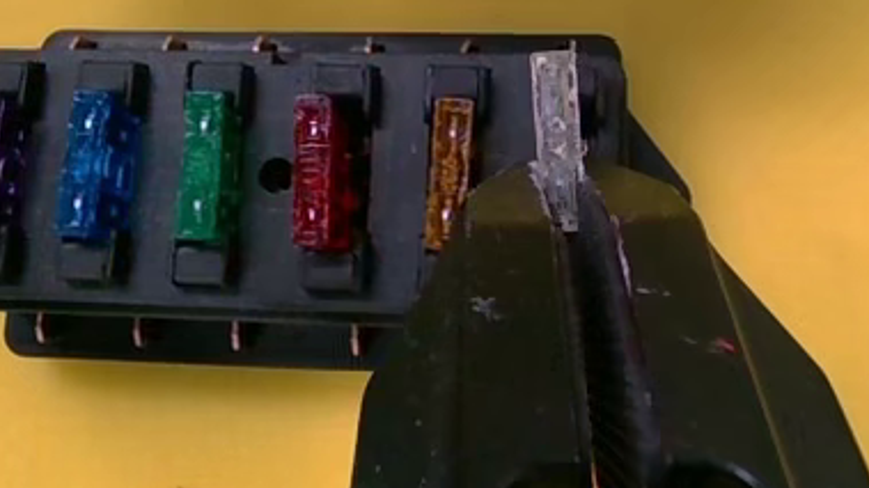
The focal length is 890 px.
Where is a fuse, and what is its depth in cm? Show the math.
Position in the image: (97, 177)
Edge pixels: (88, 242), (110, 92)
Size in pixels = sqrt((110 - 88)^2 + (242 - 92)^2) = 152 px
Physical size ≈ 2.1 cm
Distance = focal length * physical size / size in pixels = 890 * 2.1 / 152 = 12.3 cm
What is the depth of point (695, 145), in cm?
14.4
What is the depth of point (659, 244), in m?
0.075
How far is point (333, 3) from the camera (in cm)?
15.5
